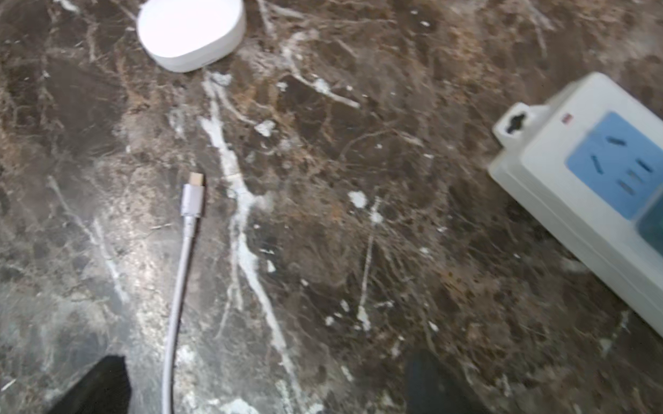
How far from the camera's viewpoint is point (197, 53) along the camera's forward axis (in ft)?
0.588

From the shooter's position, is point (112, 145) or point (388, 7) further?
point (388, 7)

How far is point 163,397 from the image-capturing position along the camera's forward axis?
18.0 cm

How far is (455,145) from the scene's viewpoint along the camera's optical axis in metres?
0.209

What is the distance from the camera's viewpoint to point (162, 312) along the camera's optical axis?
184mm

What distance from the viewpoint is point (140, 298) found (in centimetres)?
18.3

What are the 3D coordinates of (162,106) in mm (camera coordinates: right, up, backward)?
(-99, 55, -194)

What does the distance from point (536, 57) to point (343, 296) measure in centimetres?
16.5

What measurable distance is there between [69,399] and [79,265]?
139 millimetres

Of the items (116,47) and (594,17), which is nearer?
(116,47)

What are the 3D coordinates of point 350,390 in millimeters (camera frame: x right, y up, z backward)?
(7, -83, -191)

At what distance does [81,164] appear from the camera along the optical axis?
18.6 centimetres

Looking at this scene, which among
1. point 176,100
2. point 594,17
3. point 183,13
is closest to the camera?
point 183,13

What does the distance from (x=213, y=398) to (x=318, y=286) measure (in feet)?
0.243

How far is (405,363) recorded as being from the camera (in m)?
0.195

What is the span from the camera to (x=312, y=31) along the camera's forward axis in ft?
0.682

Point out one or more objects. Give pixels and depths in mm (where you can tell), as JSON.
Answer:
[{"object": "headset", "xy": [191, 20], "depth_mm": 175}, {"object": "white cable", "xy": [178, 292]}]

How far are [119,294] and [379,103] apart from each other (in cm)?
17.4
